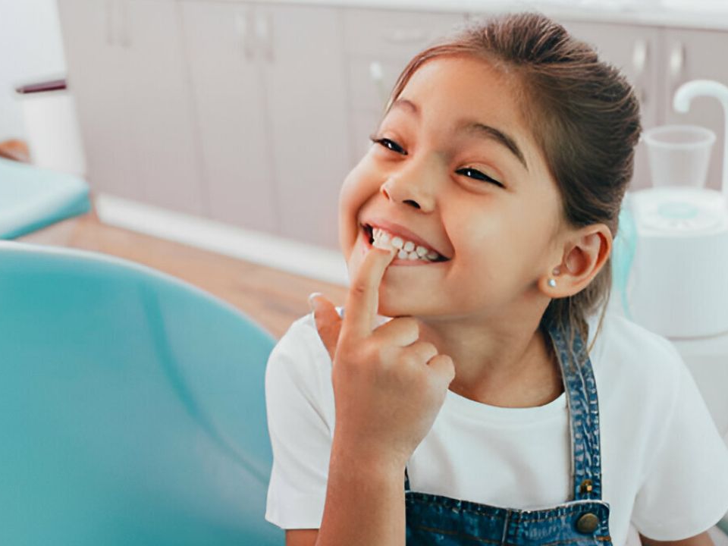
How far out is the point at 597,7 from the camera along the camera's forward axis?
2390 mm

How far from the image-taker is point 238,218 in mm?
3474

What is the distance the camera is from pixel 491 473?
3.22ft

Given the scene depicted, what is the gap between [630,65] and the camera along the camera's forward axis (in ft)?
7.80

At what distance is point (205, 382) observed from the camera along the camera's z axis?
3.52ft

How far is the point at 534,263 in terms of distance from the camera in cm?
91

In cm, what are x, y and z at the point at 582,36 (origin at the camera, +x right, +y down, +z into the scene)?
(51, -55, 245)

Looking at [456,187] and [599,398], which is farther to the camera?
[599,398]

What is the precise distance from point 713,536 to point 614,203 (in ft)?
1.70

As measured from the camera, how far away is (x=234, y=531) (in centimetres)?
106

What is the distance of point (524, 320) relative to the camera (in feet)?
3.24

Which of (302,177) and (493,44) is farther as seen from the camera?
(302,177)

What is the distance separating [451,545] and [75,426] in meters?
0.36

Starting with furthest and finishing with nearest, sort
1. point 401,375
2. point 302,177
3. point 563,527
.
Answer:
point 302,177, point 563,527, point 401,375

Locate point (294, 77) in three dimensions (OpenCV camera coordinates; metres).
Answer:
(-0.20, -0.57, 3.08)

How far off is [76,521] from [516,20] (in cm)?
59

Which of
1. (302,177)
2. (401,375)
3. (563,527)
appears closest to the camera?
(401,375)

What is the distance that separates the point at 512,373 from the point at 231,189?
2532 millimetres

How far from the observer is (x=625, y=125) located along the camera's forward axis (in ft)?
3.01

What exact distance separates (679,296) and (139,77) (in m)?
2.53

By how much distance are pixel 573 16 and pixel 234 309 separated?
5.05 feet

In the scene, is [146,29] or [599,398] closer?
[599,398]

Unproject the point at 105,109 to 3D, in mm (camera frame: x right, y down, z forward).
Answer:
(-915, -579, 3766)
